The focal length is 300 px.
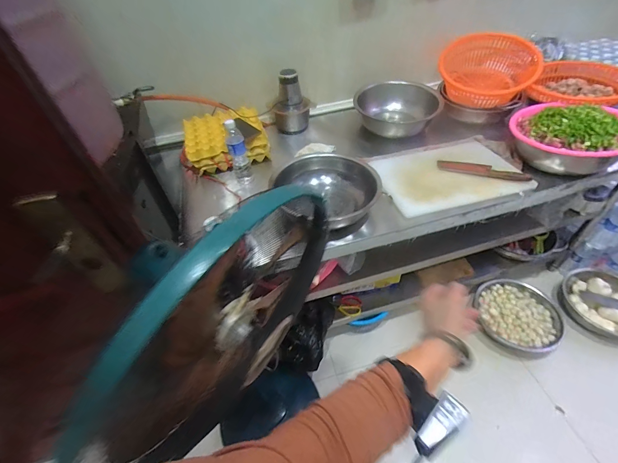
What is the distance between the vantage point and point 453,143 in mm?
1229

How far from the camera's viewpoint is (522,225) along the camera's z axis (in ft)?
4.324

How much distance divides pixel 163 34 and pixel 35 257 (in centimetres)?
92.6

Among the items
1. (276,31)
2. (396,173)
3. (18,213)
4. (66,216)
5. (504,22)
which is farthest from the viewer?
(504,22)

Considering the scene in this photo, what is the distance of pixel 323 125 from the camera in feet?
4.639

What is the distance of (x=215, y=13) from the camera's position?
1.247m

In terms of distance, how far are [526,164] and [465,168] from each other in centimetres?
26.4

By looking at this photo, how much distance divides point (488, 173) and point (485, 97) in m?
0.444

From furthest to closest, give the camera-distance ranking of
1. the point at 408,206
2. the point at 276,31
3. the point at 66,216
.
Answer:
the point at 276,31
the point at 408,206
the point at 66,216

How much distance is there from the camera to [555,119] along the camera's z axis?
1.023m

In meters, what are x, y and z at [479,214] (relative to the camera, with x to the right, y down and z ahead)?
(0.543, -0.054, 0.964)

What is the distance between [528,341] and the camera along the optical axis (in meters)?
1.358

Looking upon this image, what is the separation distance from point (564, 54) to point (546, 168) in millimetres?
871

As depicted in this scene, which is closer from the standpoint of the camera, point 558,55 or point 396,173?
point 396,173

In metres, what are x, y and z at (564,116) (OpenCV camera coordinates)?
(0.858, -0.388, 1.016)

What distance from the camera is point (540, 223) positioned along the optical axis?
1.312m

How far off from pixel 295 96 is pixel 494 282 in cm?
135.8

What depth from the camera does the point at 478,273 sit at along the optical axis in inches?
62.92

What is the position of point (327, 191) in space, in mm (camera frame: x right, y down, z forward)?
(61, -133, 1007)

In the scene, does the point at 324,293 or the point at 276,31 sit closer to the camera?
the point at 324,293

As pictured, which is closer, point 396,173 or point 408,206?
point 408,206

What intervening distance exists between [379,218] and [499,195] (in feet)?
1.247

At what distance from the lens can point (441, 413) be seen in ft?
1.146
